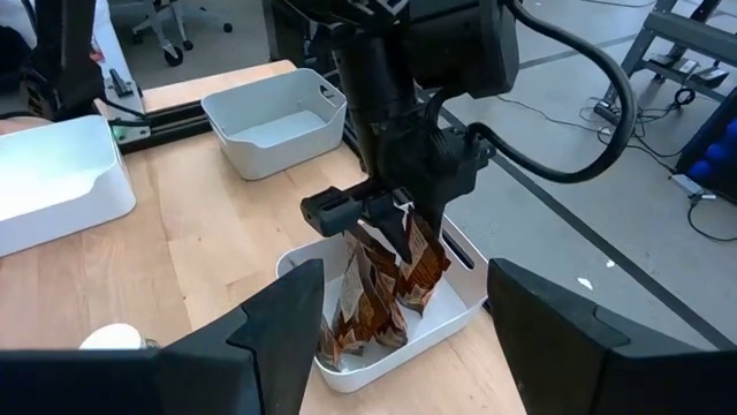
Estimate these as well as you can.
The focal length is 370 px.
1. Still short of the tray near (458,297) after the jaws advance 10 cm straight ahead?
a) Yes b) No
a
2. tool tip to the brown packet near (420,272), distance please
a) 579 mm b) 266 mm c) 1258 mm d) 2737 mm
b
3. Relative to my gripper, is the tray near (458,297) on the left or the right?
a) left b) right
b
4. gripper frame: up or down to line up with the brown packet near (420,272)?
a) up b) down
b
